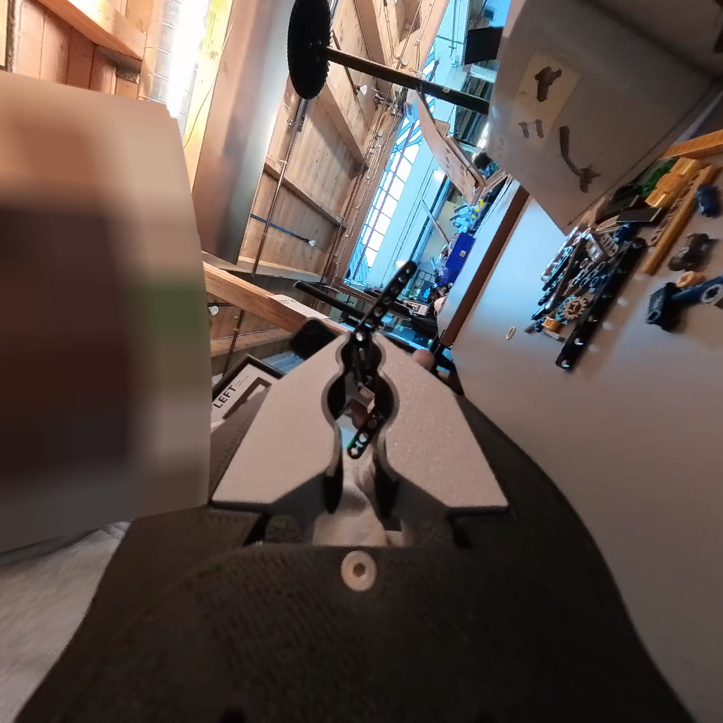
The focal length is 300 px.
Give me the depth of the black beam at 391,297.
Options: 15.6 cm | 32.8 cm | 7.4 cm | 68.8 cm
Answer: 15.6 cm
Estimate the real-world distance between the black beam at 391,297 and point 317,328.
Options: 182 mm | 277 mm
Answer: 182 mm
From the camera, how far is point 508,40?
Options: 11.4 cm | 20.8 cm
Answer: 20.8 cm
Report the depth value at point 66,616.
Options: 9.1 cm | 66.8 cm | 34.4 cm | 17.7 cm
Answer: 17.7 cm
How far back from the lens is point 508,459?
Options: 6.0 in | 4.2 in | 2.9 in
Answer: 2.9 in
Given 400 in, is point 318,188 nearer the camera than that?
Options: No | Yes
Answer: Yes
